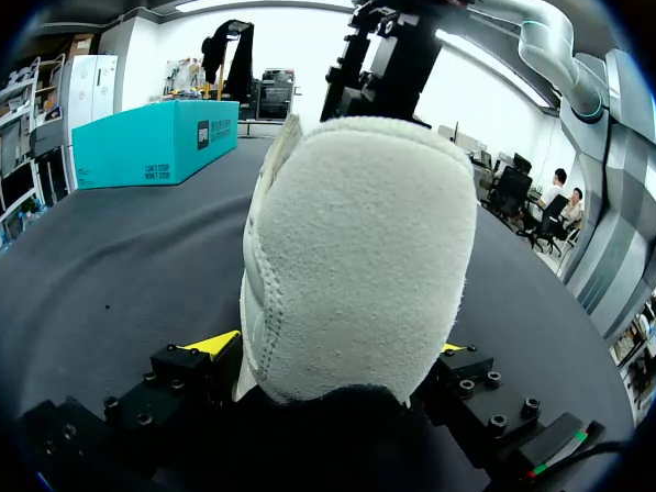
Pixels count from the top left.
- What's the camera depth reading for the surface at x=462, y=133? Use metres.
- 2.77 m
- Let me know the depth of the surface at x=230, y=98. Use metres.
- 1.81 m
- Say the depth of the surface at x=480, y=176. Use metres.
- 2.80 m
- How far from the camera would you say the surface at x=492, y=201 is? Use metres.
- 2.69 m
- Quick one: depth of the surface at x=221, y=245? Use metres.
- 0.20 m
